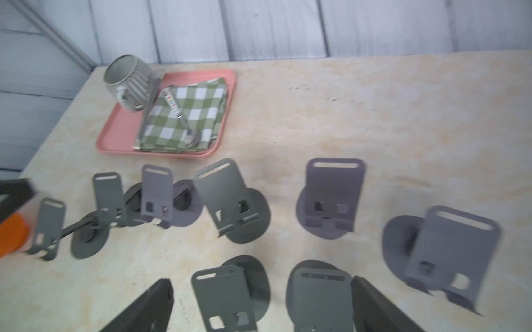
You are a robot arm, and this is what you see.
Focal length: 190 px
**Question:** Tell me the along-axis distance from the gripper's tips to the green checked cloth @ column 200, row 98. Report lengths in inches. Roughly is fine. Spell it out.
**Answer:** fifteen inches

**Question:** how much to nudge the hand left or right for the green checked cloth
Report lengths in inches. Roughly is fine. Spell it out.
**Answer:** five inches to the left

